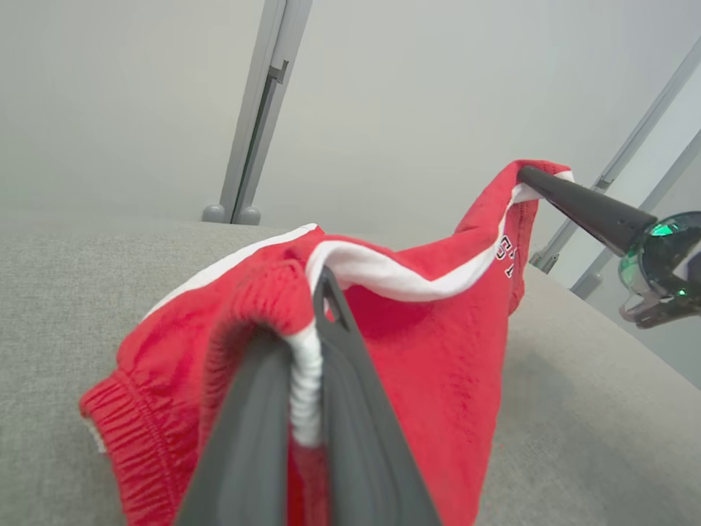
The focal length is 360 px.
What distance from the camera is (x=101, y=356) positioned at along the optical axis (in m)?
0.168

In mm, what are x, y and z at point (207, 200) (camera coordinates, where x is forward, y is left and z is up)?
(589, 247, 107)

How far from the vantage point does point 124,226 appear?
0.266 metres

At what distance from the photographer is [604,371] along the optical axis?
1.302ft

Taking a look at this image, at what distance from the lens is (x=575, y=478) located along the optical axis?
247 millimetres

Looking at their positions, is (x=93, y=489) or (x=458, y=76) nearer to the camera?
(x=93, y=489)

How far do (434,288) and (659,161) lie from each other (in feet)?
4.448

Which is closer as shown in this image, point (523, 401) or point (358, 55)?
point (523, 401)

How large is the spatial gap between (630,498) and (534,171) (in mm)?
235

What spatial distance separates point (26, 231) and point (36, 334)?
10.3 cm

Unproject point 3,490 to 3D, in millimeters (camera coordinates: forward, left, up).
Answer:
(112, 125, -83)

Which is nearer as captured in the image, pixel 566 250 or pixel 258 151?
pixel 258 151

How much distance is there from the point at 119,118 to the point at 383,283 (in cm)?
51.2

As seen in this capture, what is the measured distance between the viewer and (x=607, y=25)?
761 mm

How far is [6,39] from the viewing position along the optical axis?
348 millimetres

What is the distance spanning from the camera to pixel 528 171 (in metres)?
0.257

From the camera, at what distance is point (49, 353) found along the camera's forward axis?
6.18 inches
